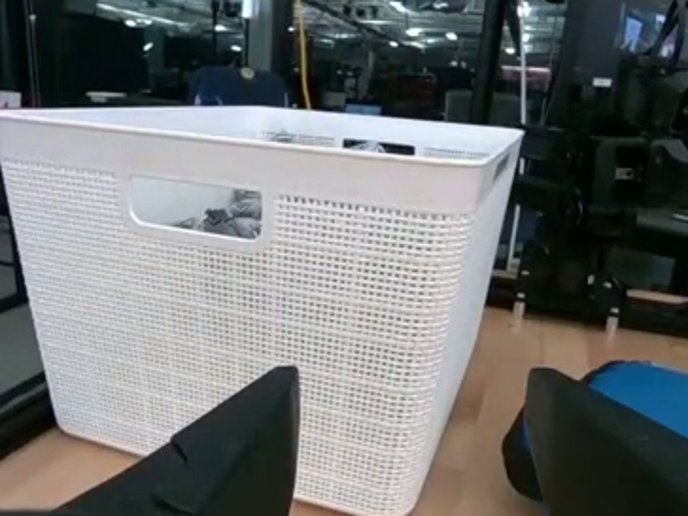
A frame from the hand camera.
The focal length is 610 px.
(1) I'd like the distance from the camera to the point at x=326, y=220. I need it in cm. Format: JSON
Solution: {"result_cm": 25.5}
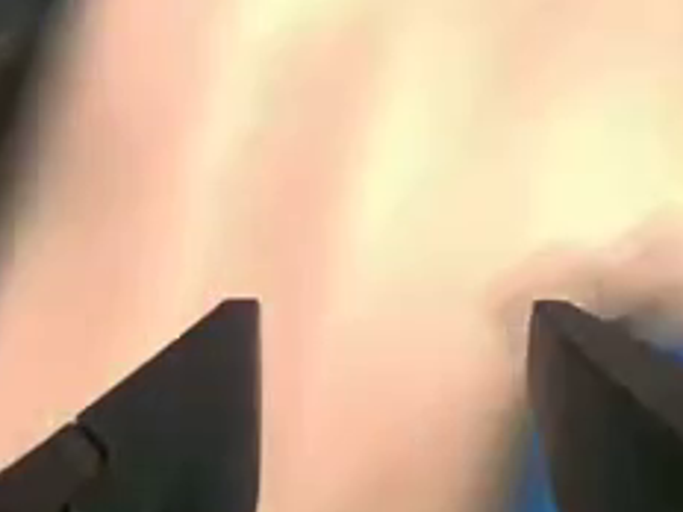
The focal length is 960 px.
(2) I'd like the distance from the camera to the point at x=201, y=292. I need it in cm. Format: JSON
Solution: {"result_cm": 27.6}
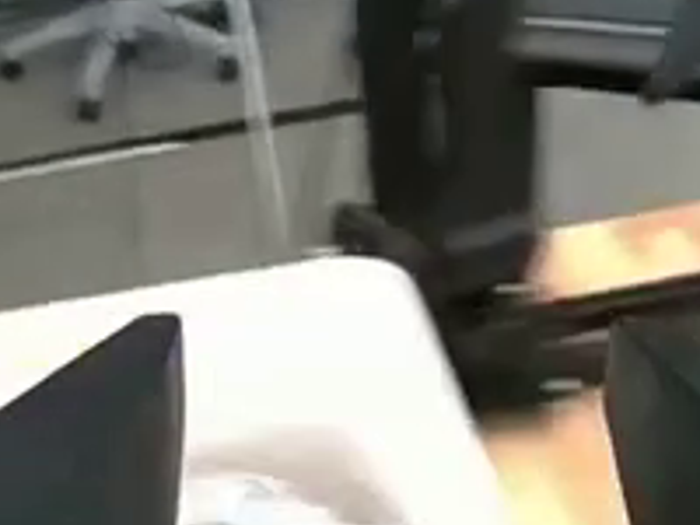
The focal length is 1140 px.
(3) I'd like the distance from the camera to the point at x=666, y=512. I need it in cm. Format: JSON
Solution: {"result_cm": 9.6}
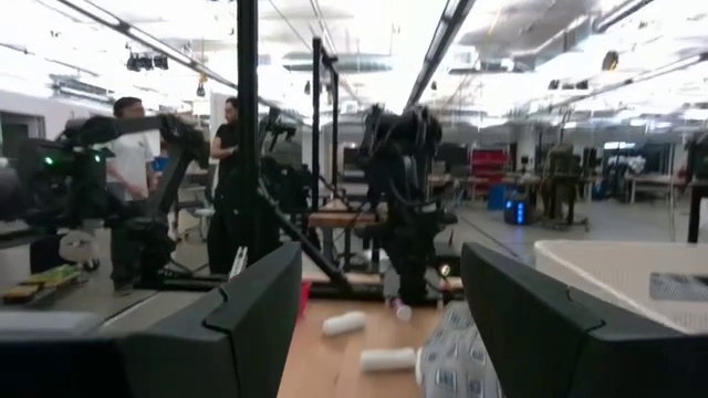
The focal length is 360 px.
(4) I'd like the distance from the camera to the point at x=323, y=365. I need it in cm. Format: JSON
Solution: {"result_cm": 51.7}
